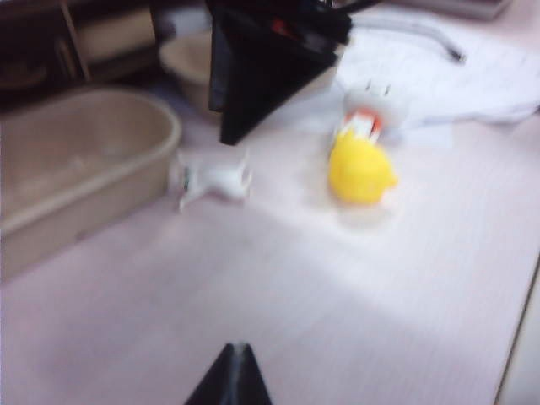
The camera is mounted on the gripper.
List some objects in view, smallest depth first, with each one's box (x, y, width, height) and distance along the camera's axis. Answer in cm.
yellow toy: [329, 128, 68, 75]; 24.7 cm
white toy figure: [177, 154, 75, 58]; 28.8 cm
beige plastic bin: [0, 89, 181, 190]; 29.7 cm
white toy figure: [344, 80, 66, 49]; 31.4 cm
white paper sheet: [338, 7, 202, 116]; 41.3 cm

